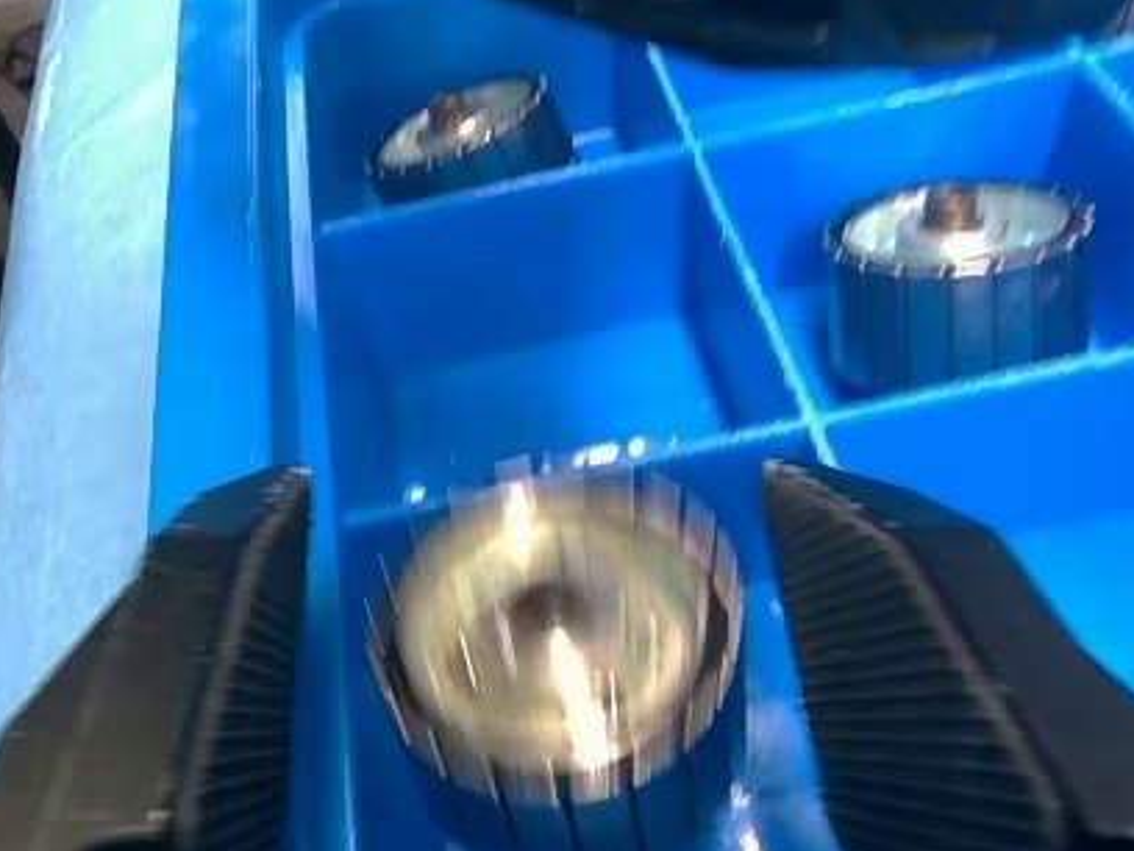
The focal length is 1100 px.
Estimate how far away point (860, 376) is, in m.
0.16
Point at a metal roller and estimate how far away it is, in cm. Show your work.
Location: (560, 632)
Opposite edges: (382, 682), (738, 675)
Size in pixels = √((738 - 382)² + (682 - 675)²) = 356 px
Physical size ≈ 3.4 cm
Distance from the camera = focal length · physical size / size in pixels = 1100 · 3.4 / 356 = 10.5 cm
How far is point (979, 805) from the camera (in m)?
0.07
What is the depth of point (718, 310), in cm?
15.6
